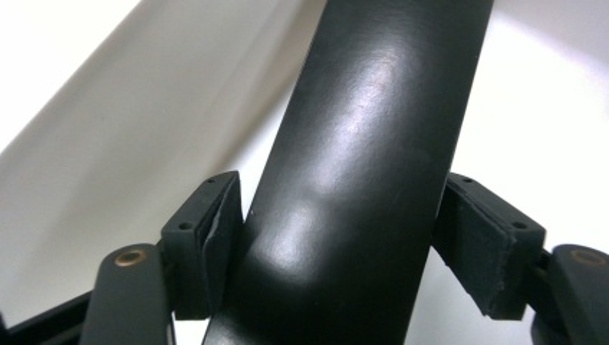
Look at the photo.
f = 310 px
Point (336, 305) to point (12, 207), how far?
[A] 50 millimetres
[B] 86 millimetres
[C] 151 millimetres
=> B
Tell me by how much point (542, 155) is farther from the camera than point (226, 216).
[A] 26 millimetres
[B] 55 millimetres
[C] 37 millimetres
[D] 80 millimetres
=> B
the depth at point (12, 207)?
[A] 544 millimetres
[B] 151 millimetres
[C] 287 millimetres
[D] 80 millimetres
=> D
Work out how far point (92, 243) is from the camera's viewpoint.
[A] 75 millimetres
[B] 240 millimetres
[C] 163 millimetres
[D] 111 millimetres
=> D
